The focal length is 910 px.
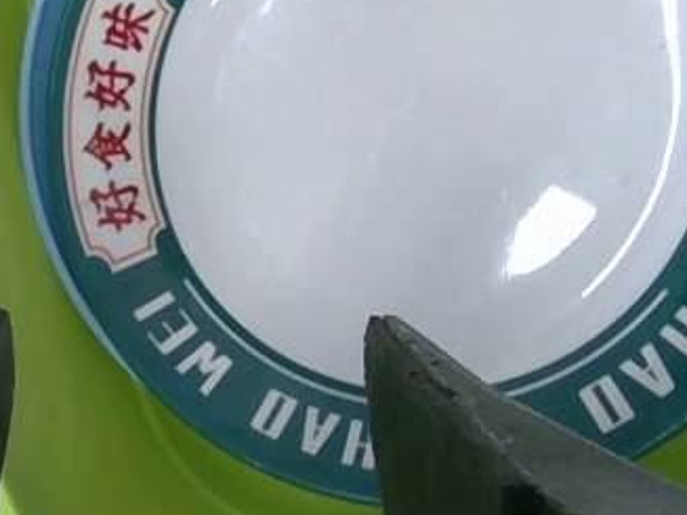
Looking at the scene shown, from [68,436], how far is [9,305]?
0.038 m

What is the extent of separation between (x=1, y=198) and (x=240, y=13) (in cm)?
8.6

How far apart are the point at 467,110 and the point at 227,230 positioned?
0.073m

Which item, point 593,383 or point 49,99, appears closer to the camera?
point 593,383

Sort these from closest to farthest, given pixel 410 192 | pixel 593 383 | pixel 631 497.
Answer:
pixel 631 497 → pixel 593 383 → pixel 410 192

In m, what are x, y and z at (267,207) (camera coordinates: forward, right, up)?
(0.256, -0.022, 0.014)

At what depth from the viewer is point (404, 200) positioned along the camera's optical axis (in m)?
0.248

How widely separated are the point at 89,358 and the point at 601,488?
0.194 metres

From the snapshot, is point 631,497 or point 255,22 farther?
point 255,22

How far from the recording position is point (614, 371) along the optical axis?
225 mm

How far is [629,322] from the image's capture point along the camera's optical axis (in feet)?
0.747

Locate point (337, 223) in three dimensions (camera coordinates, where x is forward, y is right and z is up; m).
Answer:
(0.252, -0.003, 0.009)

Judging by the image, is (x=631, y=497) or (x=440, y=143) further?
(x=440, y=143)

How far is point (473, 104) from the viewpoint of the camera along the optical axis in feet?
0.799

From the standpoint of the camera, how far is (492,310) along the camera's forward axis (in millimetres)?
241

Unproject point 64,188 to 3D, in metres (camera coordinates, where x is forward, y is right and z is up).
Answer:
(0.253, -0.081, 0.020)

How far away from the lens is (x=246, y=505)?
0.261m

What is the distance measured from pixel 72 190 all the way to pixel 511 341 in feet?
0.416

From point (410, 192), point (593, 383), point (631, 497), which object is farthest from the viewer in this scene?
point (410, 192)

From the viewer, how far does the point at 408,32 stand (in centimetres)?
24.7

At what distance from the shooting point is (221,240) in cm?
25.8

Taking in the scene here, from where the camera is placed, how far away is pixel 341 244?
252 mm

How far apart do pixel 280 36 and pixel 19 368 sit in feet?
0.380
